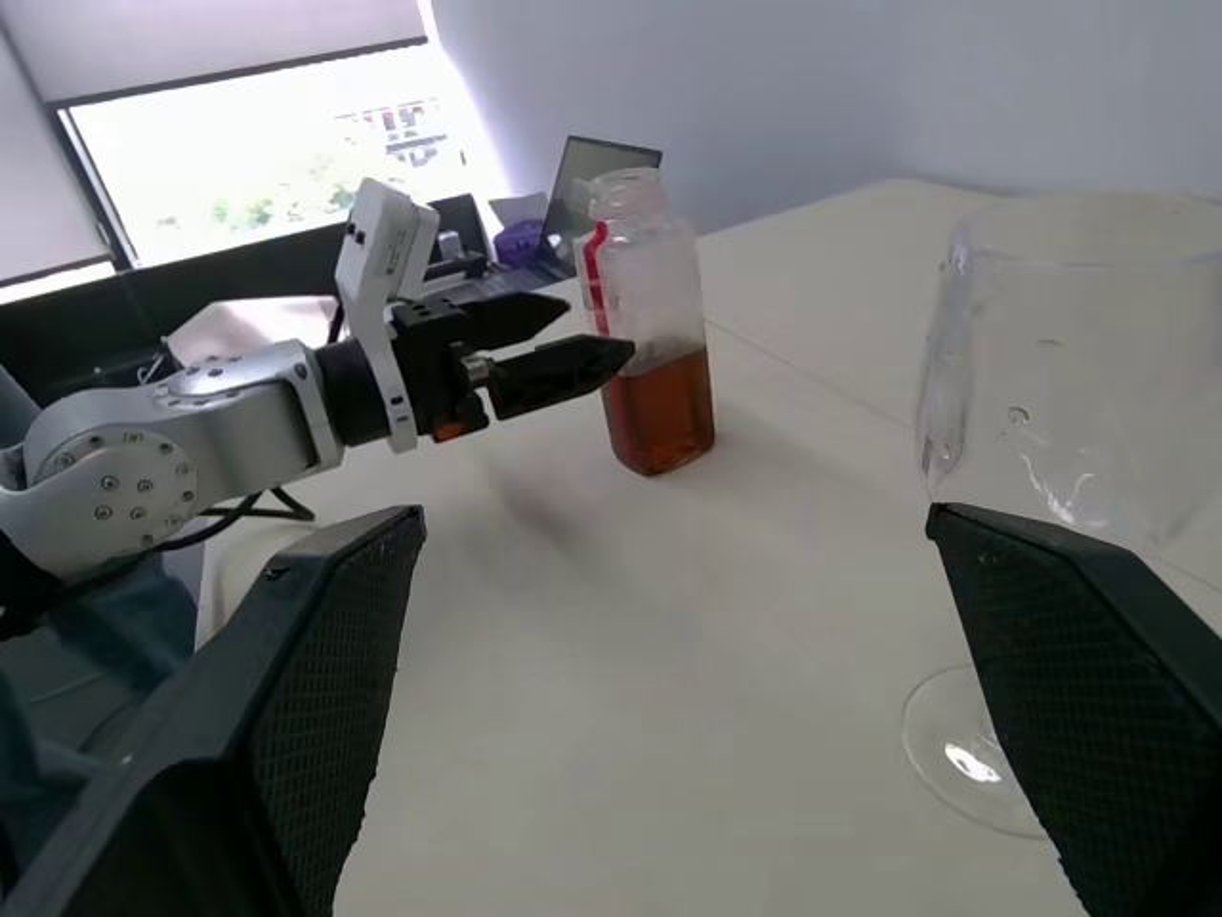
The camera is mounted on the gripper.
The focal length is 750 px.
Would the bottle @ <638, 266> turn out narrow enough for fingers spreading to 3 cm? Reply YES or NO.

NO

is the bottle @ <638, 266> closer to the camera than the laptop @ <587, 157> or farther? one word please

closer

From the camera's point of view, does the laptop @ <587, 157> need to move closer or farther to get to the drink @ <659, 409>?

closer

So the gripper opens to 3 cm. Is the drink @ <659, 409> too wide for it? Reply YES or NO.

YES

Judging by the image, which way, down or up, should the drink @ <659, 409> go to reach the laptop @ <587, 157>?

up

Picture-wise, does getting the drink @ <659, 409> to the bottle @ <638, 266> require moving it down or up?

up

